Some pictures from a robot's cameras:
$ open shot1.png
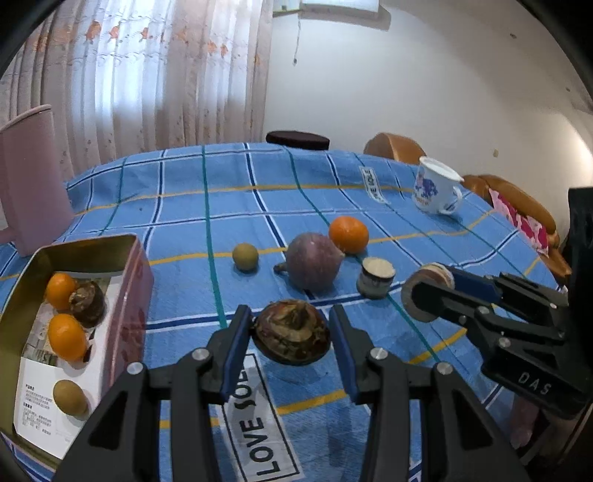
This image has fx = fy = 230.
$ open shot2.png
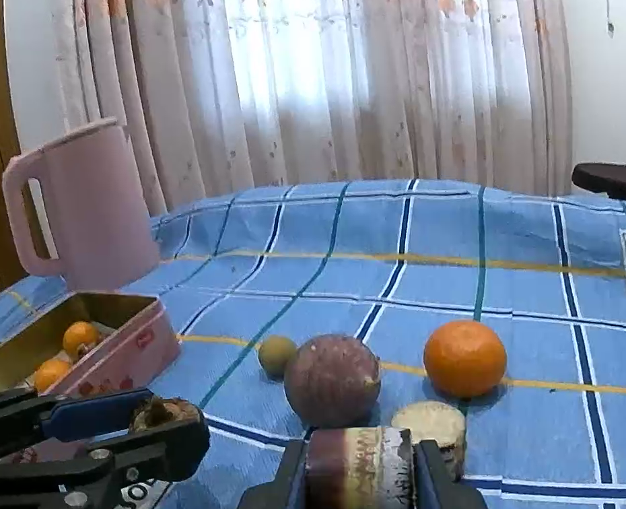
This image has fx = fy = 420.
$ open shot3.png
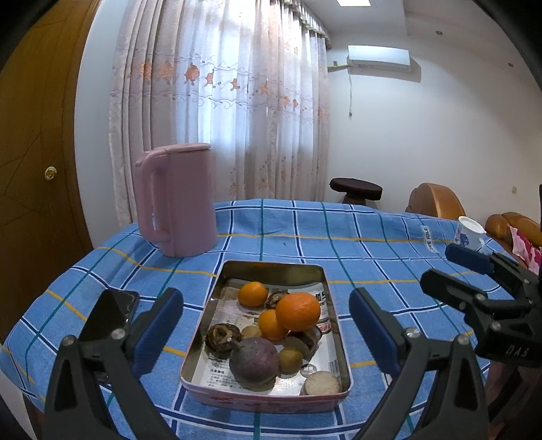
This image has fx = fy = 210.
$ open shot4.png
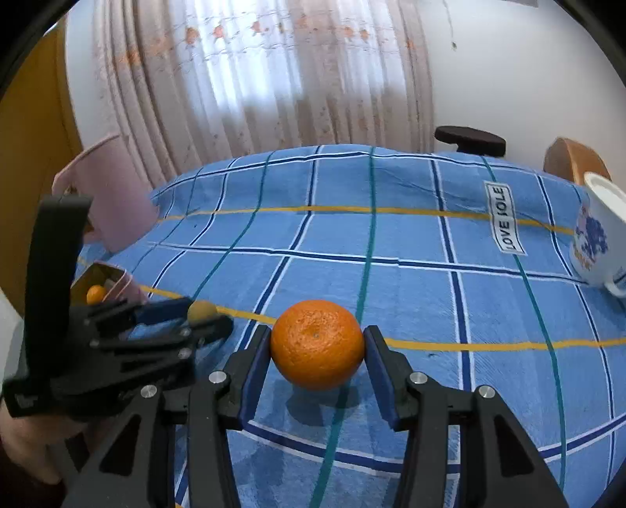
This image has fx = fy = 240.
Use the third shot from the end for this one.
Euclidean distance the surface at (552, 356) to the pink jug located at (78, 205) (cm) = 51.8
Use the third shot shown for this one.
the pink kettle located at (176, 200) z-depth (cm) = 34.7
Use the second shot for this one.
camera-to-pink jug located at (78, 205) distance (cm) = 45.7
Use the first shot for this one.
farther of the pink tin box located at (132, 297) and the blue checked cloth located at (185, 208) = blue checked cloth
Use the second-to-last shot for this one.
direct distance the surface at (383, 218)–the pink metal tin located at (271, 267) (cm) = 35.9
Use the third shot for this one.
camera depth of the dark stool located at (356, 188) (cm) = 197.3
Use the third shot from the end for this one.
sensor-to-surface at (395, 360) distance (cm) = 25.2
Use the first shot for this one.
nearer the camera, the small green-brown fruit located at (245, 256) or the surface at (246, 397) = surface at (246, 397)
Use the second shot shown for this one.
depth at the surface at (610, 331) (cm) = 23.5
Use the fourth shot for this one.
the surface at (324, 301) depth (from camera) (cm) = 11.9
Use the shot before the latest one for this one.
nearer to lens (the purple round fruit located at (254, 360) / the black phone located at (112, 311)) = purple round fruit
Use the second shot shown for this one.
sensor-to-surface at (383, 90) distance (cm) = 139.5
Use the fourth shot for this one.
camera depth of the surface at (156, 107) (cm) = 66.1
